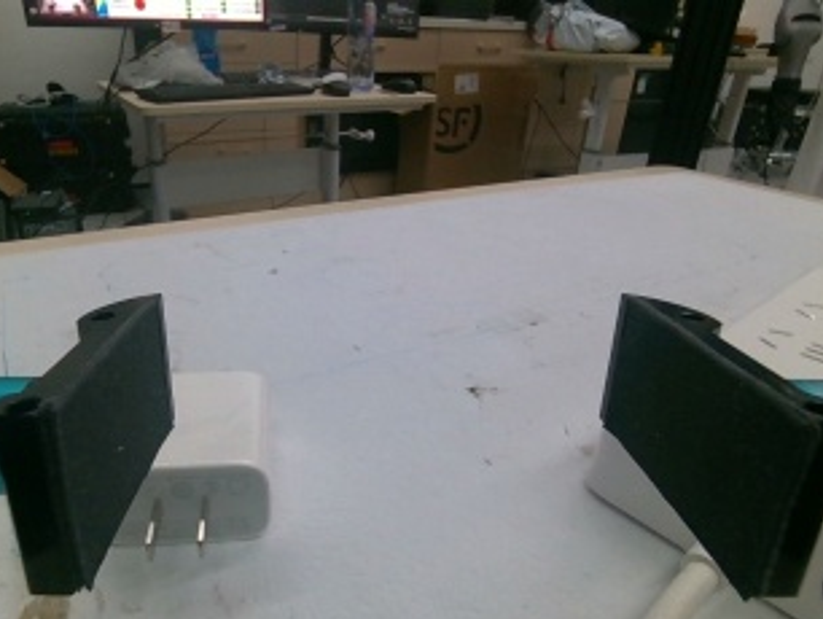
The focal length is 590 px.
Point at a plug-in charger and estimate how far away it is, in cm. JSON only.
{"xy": [200, 504], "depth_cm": 15.9}
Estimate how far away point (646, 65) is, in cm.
194.7
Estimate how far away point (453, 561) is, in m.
0.164
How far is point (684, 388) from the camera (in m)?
0.087
